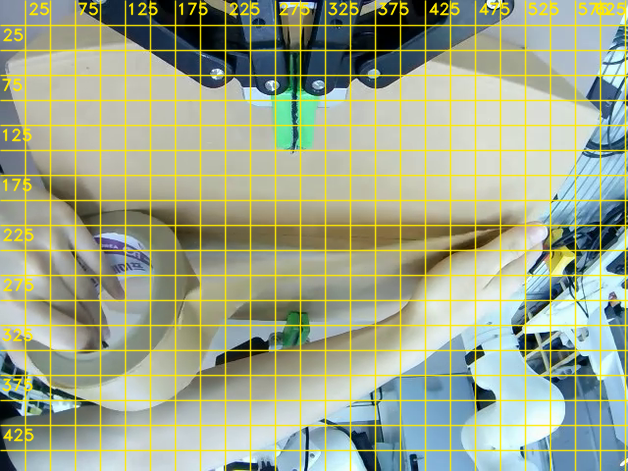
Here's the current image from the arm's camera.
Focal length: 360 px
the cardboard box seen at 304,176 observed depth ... 18 cm.
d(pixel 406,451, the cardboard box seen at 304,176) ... 381 cm.
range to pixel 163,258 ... 18 cm.
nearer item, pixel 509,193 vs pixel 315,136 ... Pixel 315,136.
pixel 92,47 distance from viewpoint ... 12 cm.
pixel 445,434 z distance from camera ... 318 cm.
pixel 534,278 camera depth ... 79 cm.
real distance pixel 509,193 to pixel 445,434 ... 397 cm.
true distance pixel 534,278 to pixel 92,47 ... 97 cm.
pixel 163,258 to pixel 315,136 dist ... 10 cm.
